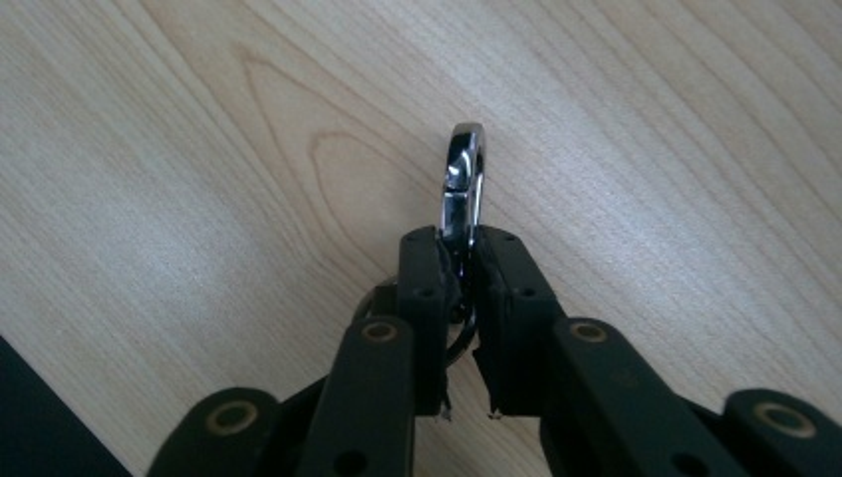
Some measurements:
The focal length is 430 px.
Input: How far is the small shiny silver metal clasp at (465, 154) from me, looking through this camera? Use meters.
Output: about 0.08 m
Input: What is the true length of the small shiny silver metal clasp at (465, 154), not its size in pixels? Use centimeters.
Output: about 3 cm
